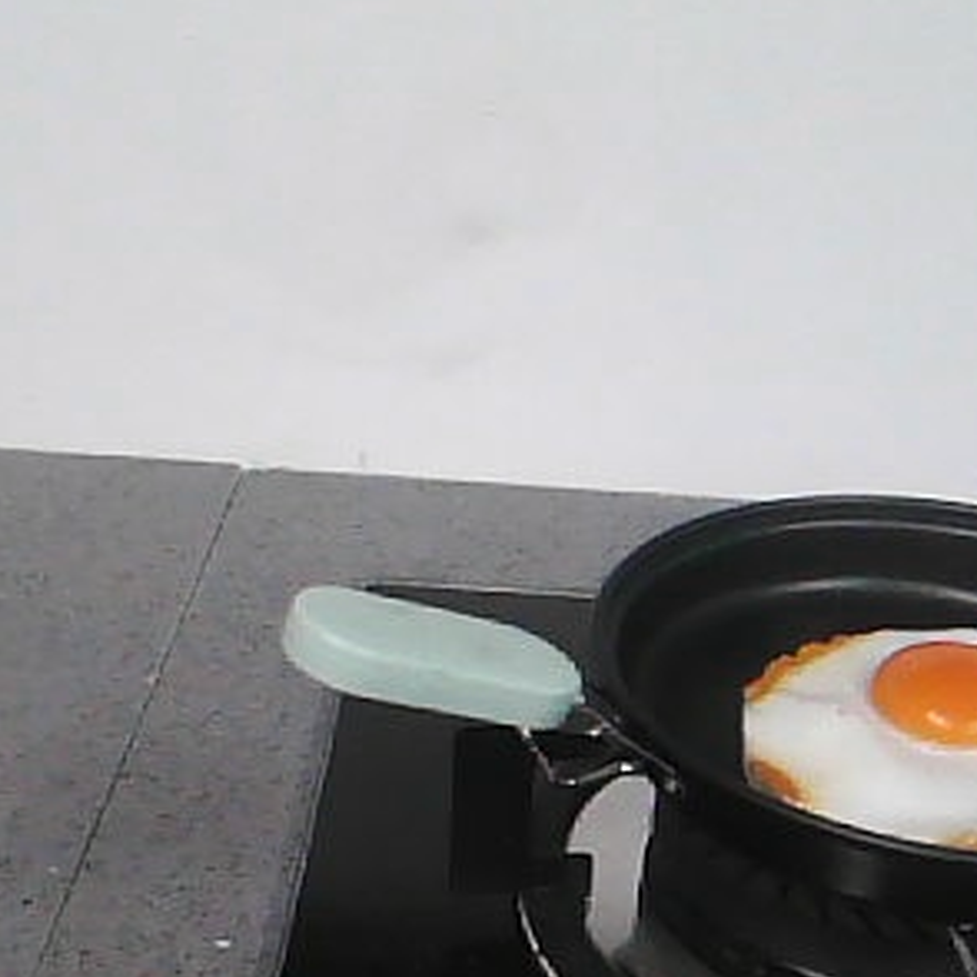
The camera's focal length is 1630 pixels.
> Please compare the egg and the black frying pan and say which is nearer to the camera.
the egg
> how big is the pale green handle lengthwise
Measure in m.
0.062 m
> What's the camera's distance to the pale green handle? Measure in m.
0.321 m
